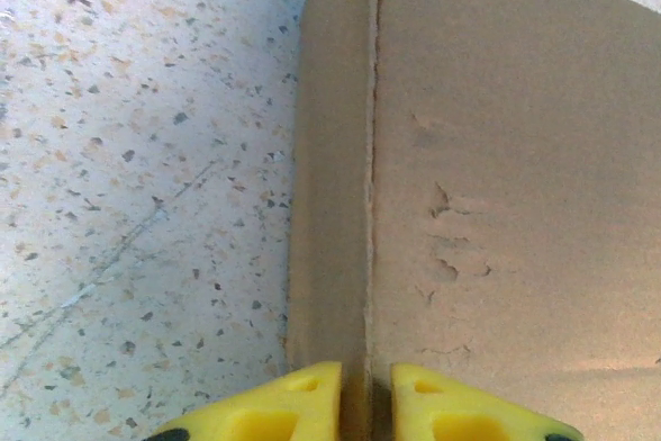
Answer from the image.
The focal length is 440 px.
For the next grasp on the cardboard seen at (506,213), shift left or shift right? right
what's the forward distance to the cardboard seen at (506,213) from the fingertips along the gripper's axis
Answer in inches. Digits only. 1.8
